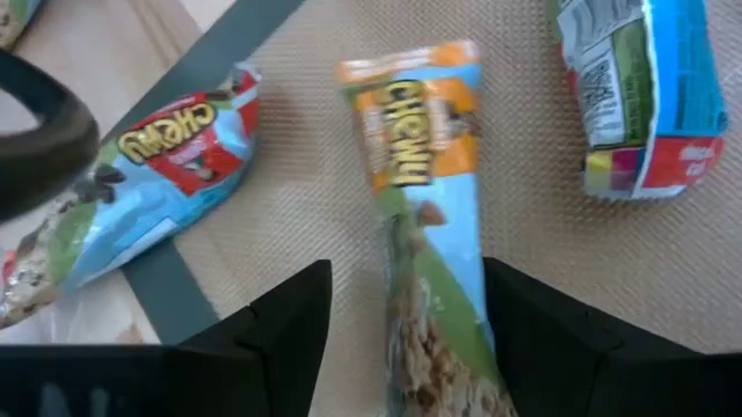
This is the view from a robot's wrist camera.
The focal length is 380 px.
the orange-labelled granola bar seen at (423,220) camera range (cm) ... 9.2
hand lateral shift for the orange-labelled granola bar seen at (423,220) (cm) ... right: 0.2
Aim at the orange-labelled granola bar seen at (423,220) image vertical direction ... up
